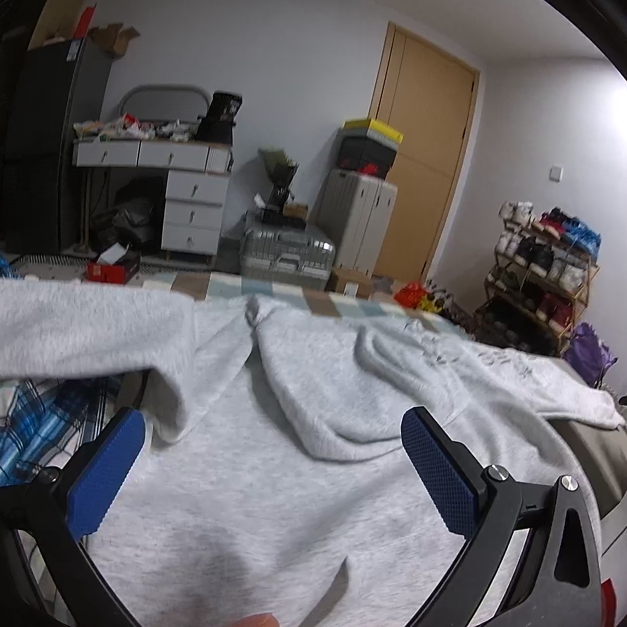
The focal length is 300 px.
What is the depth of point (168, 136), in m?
1.337
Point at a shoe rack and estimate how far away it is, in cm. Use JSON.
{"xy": [513, 296], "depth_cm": 123.0}
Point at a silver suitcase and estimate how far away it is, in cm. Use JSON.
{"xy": [273, 254], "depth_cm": 143.7}
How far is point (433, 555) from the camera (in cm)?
16.3
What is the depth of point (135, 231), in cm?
156.0
